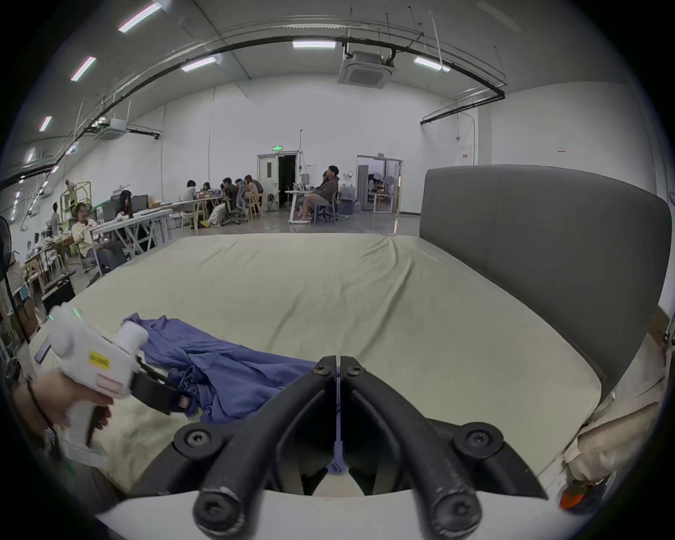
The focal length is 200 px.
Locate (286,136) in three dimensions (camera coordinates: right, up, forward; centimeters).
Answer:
(-174.6, 456.4, 571.3)

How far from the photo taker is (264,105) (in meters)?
5.110

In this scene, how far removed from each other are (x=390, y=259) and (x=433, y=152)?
306.17 inches

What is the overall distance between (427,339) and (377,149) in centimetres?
737.0

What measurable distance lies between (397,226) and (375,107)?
474.4 centimetres

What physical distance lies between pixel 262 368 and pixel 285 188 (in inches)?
283.33

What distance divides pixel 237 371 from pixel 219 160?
7.888 m

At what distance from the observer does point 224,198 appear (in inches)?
157.09

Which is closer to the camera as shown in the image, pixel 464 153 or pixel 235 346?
pixel 235 346

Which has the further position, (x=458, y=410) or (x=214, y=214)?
(x=214, y=214)

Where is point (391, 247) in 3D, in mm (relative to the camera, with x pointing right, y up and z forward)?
(303, 128, 1089)

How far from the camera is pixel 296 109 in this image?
17.499 feet

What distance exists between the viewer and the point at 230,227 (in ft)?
13.604

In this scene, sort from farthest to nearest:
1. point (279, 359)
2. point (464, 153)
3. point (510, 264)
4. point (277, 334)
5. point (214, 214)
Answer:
point (464, 153) > point (214, 214) > point (510, 264) > point (277, 334) > point (279, 359)

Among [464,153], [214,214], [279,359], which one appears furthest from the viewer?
[464,153]

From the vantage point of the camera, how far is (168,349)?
11.63 inches

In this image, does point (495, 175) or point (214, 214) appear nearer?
point (495, 175)

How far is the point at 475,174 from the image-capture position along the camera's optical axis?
29.14 inches

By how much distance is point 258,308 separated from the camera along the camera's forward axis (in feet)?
1.675

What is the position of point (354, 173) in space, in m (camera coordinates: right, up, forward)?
(0.614, 3.391, 6.482)

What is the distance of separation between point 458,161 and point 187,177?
10562 millimetres

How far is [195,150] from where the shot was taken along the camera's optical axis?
5314 millimetres

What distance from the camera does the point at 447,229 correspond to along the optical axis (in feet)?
3.381
